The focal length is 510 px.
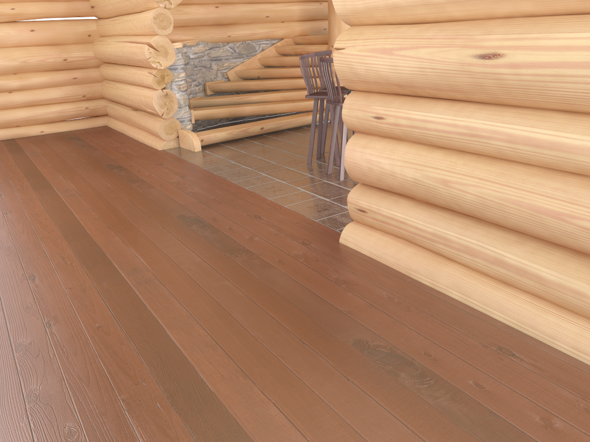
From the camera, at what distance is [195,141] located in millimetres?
7444

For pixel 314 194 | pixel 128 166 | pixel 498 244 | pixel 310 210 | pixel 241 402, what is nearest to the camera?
pixel 241 402

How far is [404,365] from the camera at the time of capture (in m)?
2.62

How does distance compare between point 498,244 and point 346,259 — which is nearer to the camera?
point 498,244

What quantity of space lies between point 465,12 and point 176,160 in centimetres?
492

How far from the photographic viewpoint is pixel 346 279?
3.53 metres

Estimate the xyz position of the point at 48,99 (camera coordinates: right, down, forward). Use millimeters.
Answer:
(-4558, -2244, 9455)

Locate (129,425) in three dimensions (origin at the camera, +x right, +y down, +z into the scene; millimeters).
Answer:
(-752, 930, 2321)

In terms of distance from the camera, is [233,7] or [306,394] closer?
[306,394]

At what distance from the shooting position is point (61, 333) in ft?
10.1

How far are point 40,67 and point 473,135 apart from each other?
874 cm

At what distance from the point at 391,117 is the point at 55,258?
9.40 feet

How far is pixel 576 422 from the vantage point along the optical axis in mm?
2192

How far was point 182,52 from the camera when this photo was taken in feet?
27.8

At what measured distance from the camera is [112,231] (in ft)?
15.2

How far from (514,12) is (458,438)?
2123 mm

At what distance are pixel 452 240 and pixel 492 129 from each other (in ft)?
2.50

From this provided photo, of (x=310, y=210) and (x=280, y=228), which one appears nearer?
(x=280, y=228)

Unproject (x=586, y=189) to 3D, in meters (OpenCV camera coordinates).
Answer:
(1.41, -0.16, 2.48)

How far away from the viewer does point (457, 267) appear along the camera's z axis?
3.26 m

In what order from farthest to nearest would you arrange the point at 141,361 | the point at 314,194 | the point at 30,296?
1. the point at 314,194
2. the point at 30,296
3. the point at 141,361

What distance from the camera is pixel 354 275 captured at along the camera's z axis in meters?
3.57

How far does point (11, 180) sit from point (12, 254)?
2720mm
